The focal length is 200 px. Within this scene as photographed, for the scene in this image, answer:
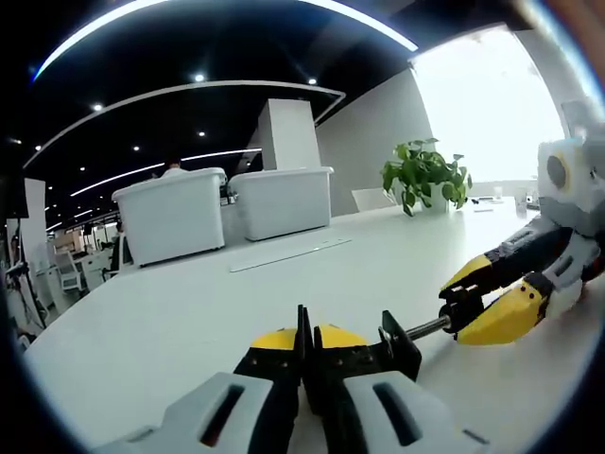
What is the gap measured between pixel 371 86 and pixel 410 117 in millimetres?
962

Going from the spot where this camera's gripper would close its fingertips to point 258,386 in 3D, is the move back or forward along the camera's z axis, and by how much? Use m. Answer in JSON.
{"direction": "back", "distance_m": 0.077}

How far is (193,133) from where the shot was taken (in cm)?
341.0

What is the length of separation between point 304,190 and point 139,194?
610mm

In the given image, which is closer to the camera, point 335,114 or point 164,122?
point 164,122

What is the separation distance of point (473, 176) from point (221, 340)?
2.471 m

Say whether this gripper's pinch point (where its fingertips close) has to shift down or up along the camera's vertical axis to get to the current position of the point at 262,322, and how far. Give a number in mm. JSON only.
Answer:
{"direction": "down", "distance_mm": 44}

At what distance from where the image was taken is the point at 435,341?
0.109 meters

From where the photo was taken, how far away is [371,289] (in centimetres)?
22.1

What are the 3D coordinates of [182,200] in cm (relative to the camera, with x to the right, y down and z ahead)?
(-41.1, -9.6, 55.4)

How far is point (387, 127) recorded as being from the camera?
2.523 m

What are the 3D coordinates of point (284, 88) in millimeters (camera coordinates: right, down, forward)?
(-424, -2368, 2735)

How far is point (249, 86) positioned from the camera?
2501 mm

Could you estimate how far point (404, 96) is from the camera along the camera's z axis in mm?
2075

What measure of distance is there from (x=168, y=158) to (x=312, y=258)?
2199 millimetres

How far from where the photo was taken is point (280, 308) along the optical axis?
0.211 meters

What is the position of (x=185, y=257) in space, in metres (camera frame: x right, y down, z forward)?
(-0.418, 0.095, 0.581)

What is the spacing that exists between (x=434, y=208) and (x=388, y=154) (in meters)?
2.292

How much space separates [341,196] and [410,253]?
370.4 centimetres

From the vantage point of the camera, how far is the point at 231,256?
1.689 ft

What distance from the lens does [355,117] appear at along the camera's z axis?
3070 mm

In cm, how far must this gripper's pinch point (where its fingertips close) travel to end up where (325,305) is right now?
8.8

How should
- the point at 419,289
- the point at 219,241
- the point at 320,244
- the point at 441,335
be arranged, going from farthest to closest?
the point at 219,241
the point at 320,244
the point at 419,289
the point at 441,335

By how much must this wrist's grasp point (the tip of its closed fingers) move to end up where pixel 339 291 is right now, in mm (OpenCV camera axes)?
(40, 25, 109)

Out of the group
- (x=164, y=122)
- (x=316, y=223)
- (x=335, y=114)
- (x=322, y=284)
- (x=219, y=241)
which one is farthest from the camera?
(x=335, y=114)

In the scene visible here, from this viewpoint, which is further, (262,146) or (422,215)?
(262,146)

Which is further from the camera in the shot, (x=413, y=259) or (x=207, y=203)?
(x=207, y=203)
